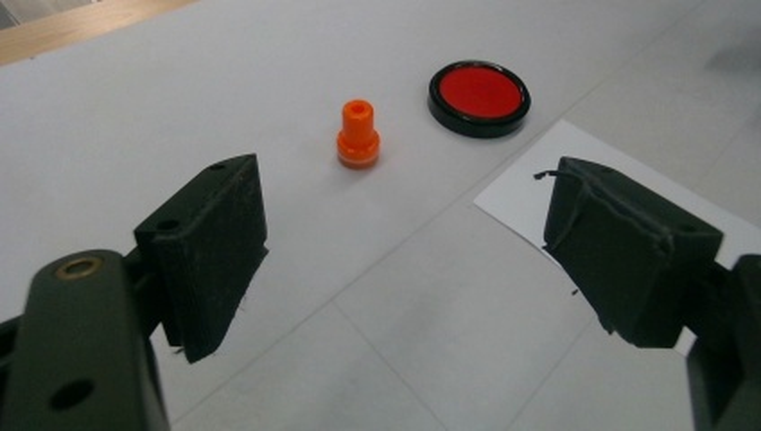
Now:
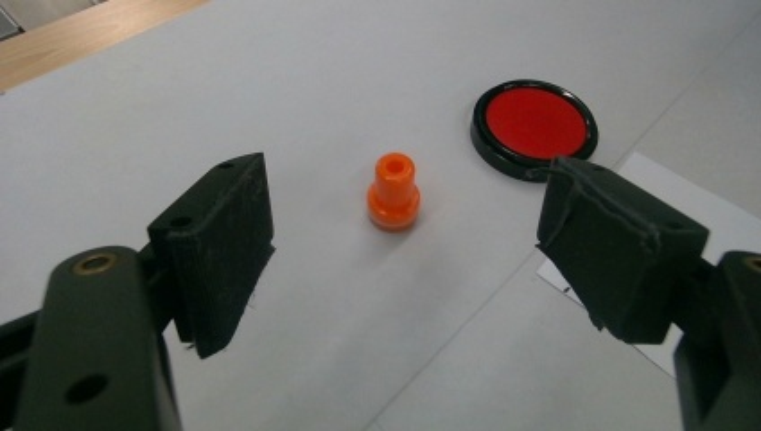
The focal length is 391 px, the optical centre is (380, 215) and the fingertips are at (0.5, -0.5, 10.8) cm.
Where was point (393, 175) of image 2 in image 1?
[356, 114]
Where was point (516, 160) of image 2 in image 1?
[463, 120]
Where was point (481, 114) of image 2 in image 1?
[436, 85]
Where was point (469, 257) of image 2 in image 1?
[418, 189]
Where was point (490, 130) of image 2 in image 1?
[443, 97]
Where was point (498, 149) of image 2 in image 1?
[449, 112]
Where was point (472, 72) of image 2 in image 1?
[433, 56]
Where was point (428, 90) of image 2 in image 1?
[394, 68]
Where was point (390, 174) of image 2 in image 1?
[353, 114]
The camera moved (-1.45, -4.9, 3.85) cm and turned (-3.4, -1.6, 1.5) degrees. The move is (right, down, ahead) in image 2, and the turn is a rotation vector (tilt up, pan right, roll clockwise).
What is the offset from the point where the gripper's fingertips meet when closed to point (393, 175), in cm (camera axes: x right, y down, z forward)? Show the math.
Match in image 1: (356, 114)
Lens distortion: small
Corrected for the turn = (356, 114) rotated by (3.4, 1.6, -1.5) degrees = (364, 90)
Parallax in y = 90 − 175 = -85 px
Pixels from centre = 90 − 215 = -125 px
Depth = (focal length × move down − pixels from centre × move ahead) / parallax = (391 × (-4.9) − (-125) × 3.85) / (-85) = (-1915.9 − (-481.25)) / (-85) = -1434.65 / (-85) = 16.9 cm
Right of the camera = (x − centre x) × depth / focal length = (393 − 380) × 16.9 / 391 = 0.6 cm
Down from the camera = (y − centre y) × depth / focal length = (175 − 215) × 16.9 / 391 = -1.7 cm
From the fingertips = (right, down, depth) − fingertips = (0.6, -1.7, 16.9) − (0.5, -0.5, 10.8) = (0.1, -1.2, 6.1) cm
Would closing now pinch that exact spot? no
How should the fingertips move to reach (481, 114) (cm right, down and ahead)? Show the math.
Match in image 1: (436, 85)
Lens distortion: small
Corrected for the turn = (436, 85) rotated by (3.4, 1.6, -1.5) degrees = (445, 56)
Parallax in y = 56 − 114 = -58 px
Pixels from centre = 56 − 215 = -159 px
Depth = (focal length × move down − pixels from centre × move ahead) / parallax = (391 × (-4.9) − (-159) × 3.85) / (-58) = (-1915.9 − (-612.15)) / (-58) = -1303.75 / (-58) = 22.5 cm
Right of the camera = (x − centre x) × depth / focal length = (481 − 380) × 22.5 / 391 = 5.8 cm
Down from the camera = (y − centre y) × depth / focal length = (114 − 215) × 22.5 / 391 = -5.8 cm
From the fingertips = (right, down, depth) − fingertips = (5.8, -5.8, 22.5) − (0.5, -0.5, 10.8) = (5.3, -5.3, 11.7) cm
Would closing now pinch that exact spot? no
